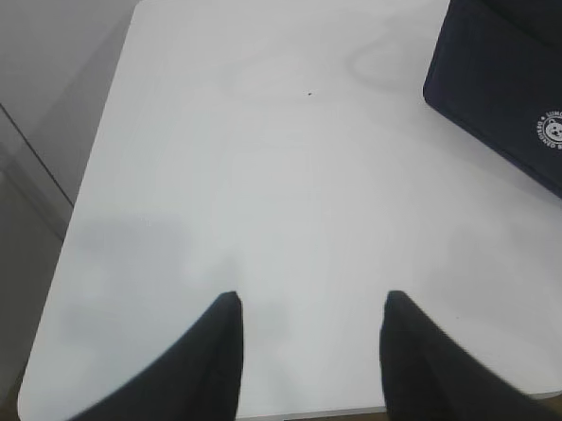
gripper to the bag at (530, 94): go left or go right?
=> Right, I think.
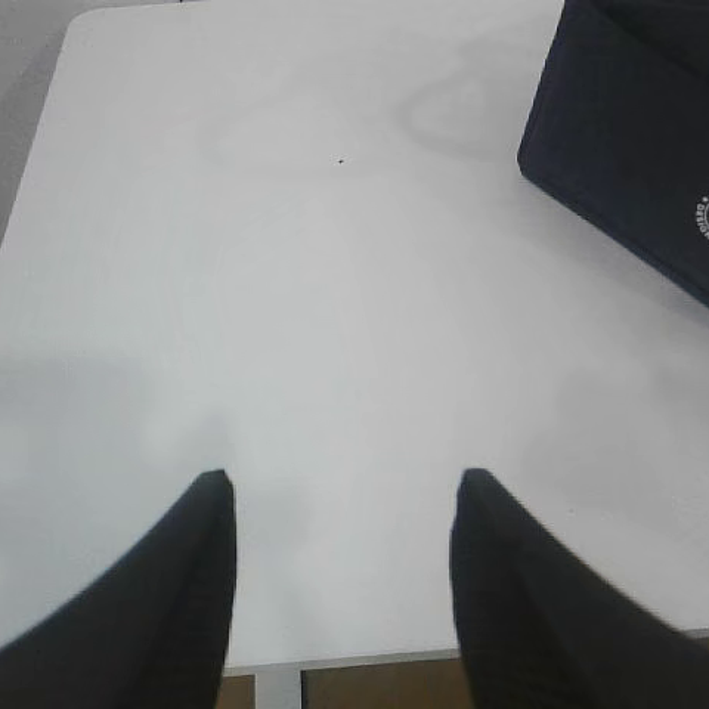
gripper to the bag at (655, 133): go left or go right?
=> Right, I think.
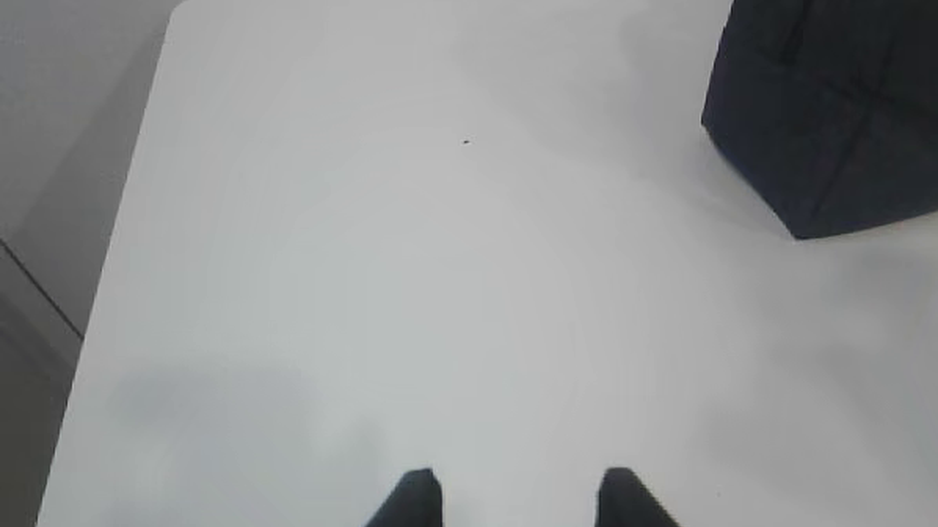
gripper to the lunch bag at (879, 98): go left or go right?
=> Right, I think.
